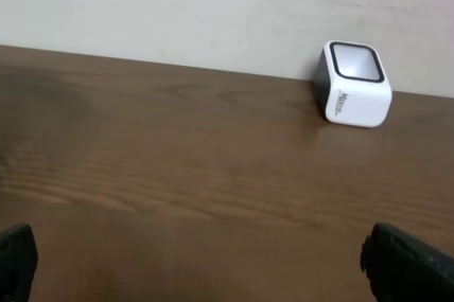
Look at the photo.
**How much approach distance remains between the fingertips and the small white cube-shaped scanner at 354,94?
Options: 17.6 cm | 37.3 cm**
37.3 cm

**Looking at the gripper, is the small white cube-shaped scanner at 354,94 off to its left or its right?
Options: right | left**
right

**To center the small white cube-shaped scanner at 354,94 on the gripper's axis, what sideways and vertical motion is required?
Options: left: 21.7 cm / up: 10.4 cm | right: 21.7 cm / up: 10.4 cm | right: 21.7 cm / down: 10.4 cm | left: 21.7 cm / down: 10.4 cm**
right: 21.7 cm / down: 10.4 cm

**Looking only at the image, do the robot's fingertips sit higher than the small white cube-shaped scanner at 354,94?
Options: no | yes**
no

